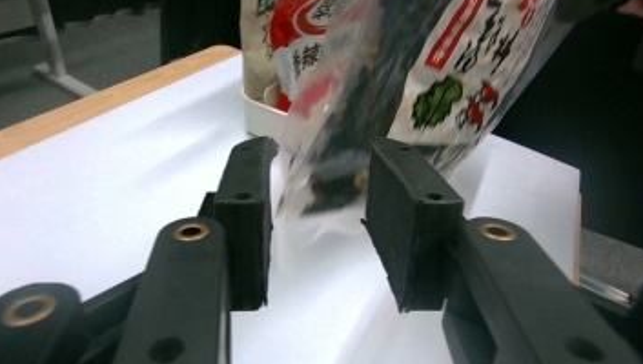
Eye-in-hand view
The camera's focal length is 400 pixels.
Compared to point [234, 217], how much farther from the lens is point [614, 284]?
(a) 5.003 m
(b) 1.279 m
(c) 0.647 m
(d) 2.529 m
-> (b) 1.279 m
Work out how much farther point [139, 31] lies from the camera than point [518, 150] does.
(a) 1.700 m
(b) 0.231 m
(c) 0.874 m
(d) 0.449 m
-> (a) 1.700 m
Answer this for the image: point [204, 82] closer to the camera than point [387, 226]?
(a) No
(b) Yes
-> (a) No
What's the range from the camera to point [234, 30]?
(a) 1.528 m
(b) 2.898 m
-> (a) 1.528 m
